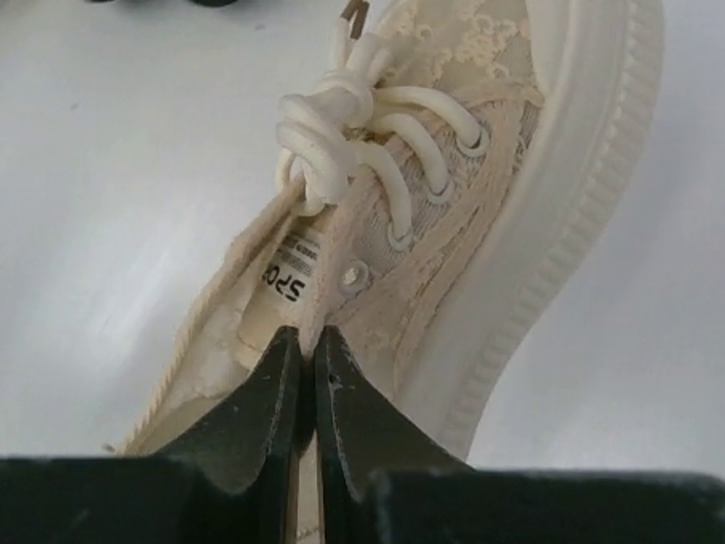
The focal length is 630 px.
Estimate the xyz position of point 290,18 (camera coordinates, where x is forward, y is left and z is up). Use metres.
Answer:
(0.396, 0.046, 0.163)

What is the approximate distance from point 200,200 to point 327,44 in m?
0.127

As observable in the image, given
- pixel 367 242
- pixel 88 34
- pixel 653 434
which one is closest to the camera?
pixel 367 242

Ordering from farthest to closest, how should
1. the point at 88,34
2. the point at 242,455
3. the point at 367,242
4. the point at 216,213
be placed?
1. the point at 88,34
2. the point at 216,213
3. the point at 367,242
4. the point at 242,455

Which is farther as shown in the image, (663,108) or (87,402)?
(87,402)

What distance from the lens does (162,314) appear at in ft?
1.290

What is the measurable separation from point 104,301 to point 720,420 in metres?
0.361

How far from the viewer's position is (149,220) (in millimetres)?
402

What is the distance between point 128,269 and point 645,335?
0.309 m

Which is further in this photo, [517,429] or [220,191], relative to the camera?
[220,191]

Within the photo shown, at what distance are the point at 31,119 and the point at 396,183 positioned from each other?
387mm

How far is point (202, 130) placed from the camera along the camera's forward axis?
15.79 inches

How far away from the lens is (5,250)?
16.69 inches

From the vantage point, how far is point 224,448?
0.077m

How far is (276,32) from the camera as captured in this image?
39.8 cm

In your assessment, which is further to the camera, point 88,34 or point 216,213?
point 88,34

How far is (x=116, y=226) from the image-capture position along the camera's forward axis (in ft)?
1.335

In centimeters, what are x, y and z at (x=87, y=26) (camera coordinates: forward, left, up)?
(43.0, 19.7, 17.6)

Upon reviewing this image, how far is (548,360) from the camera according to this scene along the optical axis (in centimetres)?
34.3

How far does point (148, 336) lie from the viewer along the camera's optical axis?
0.394 metres

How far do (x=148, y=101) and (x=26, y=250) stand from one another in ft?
0.439

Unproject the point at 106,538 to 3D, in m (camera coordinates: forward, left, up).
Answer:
(0.031, 0.013, -0.013)

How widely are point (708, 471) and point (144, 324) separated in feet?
1.071
